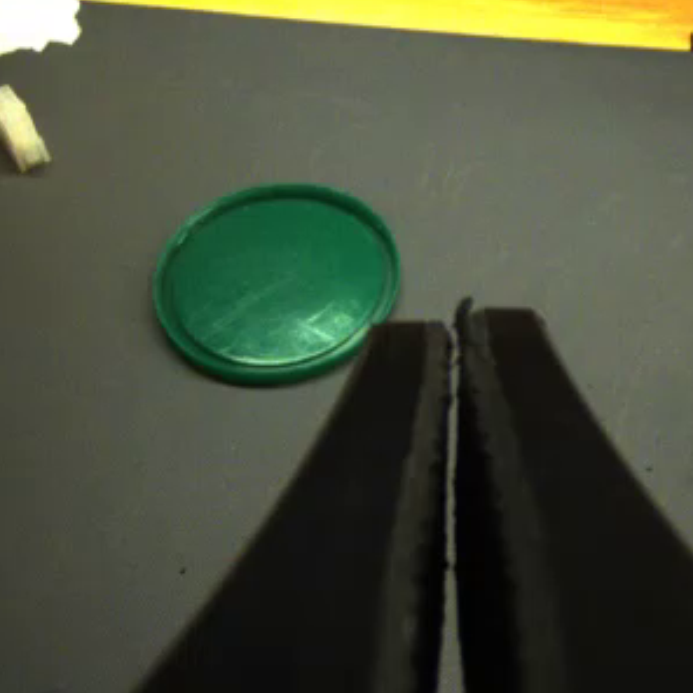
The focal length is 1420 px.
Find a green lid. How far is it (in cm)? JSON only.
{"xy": [275, 284], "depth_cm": 42.8}
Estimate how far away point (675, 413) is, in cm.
40.2
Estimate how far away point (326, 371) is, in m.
0.405
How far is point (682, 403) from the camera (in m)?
0.405
